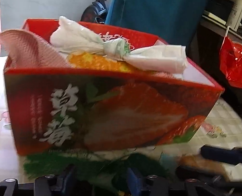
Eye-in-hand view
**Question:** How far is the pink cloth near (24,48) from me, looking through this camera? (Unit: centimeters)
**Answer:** 16.4 cm

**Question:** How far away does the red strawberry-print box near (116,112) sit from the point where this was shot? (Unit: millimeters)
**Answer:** 209 mm

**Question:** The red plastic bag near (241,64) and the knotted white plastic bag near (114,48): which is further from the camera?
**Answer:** The red plastic bag

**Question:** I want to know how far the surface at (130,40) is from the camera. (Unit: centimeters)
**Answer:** 40.2 cm

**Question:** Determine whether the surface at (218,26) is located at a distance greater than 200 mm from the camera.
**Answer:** Yes

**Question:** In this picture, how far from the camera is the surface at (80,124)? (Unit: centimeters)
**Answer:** 20.2 cm

